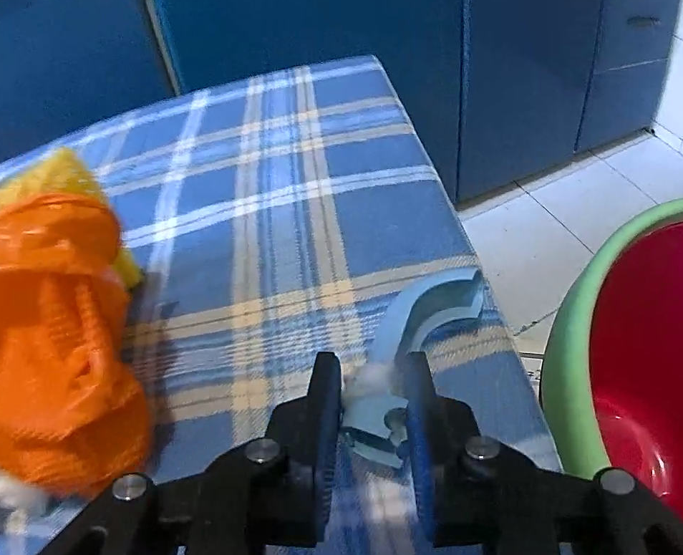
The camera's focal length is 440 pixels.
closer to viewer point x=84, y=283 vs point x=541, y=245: Point x=84, y=283.
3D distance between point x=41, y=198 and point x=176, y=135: 18.2 centimetres.
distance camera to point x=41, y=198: 12.6 centimetres.
